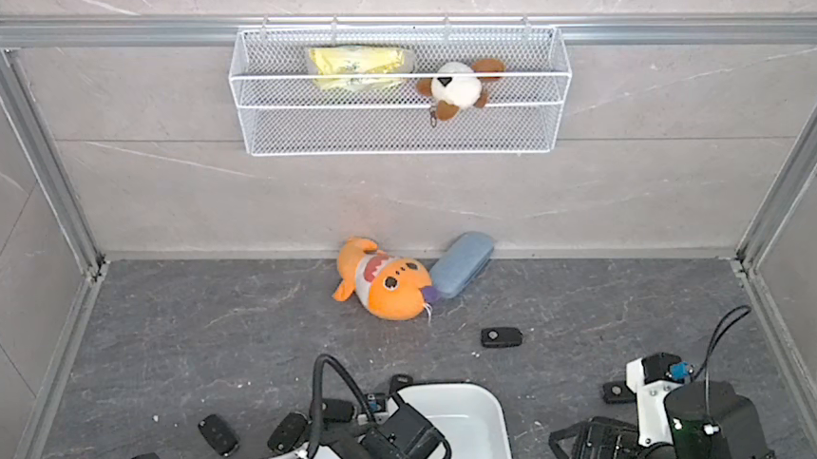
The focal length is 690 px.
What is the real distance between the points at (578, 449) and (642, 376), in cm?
10.2
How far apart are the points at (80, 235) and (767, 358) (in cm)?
115.9
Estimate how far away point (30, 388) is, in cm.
109.3
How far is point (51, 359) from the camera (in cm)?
116.3
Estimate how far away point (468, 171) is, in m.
1.140
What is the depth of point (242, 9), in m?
0.923
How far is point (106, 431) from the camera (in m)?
1.012
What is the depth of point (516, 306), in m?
1.166
